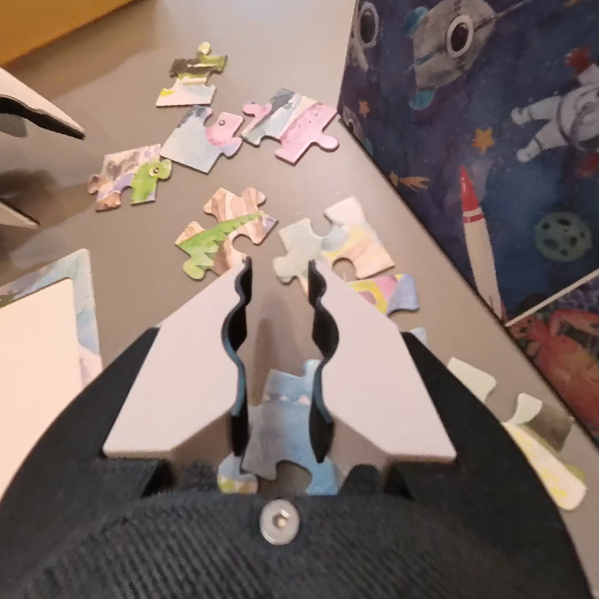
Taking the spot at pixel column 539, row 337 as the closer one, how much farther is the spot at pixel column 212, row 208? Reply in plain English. by 0.066 metres
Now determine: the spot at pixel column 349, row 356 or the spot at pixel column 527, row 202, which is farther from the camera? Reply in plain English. The spot at pixel column 527, row 202, by depth.
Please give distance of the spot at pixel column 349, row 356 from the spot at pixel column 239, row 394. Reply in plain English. Close to 0.029 metres.
